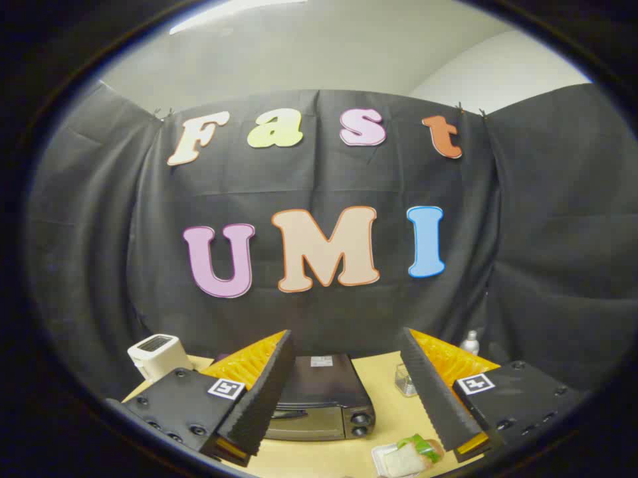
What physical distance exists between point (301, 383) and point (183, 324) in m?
0.669

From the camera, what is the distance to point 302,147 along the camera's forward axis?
0.757 metres

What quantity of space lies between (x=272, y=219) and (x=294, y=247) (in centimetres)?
13.5

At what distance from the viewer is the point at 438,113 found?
31.17 inches

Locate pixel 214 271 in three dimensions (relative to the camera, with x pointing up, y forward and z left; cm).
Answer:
(-13.4, 74.1, 39.2)

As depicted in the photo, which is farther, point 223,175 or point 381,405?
point 223,175

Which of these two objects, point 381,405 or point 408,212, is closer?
point 381,405

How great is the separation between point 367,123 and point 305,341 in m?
1.022

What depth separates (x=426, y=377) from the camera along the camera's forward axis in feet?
0.246

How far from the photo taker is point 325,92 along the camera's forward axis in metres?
0.768

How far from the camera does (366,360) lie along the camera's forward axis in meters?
0.669

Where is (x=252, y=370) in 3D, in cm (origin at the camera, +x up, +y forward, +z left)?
(-7.5, 8.8, 3.7)

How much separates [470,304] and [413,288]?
356 mm

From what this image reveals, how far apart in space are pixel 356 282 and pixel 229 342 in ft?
1.909

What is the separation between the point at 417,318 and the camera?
29.62 inches

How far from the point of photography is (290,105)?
0.764 m

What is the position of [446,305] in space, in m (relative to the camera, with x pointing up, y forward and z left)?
(-0.319, 0.752, -0.524)

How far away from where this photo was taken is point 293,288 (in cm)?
73.3

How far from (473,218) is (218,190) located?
1048 mm

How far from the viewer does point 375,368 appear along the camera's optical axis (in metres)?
0.608
